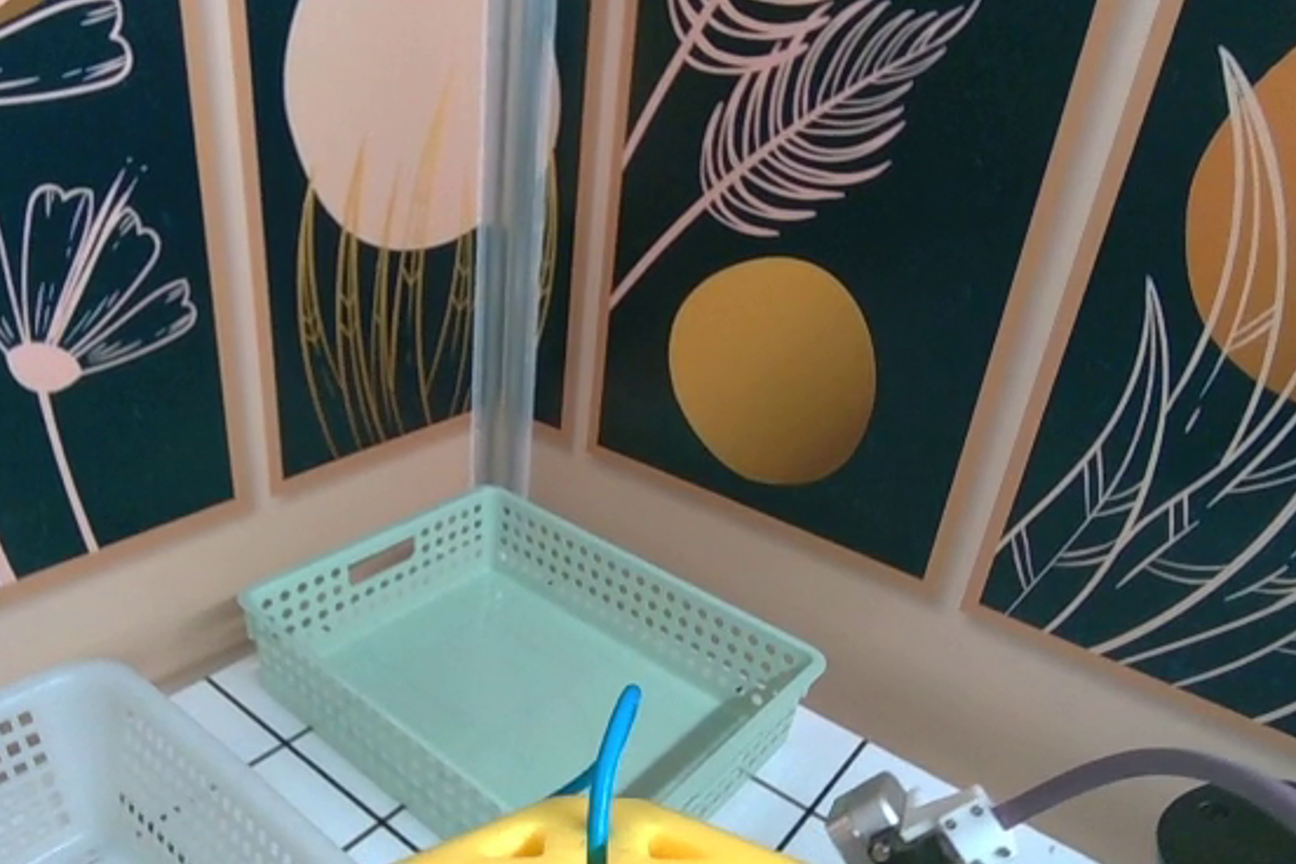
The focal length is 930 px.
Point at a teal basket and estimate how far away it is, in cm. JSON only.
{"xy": [461, 651], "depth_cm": 73.6}
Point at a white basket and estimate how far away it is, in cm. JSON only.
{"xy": [59, 820], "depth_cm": 54.2}
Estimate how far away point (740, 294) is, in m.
0.705
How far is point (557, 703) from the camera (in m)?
0.693
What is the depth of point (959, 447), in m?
0.638
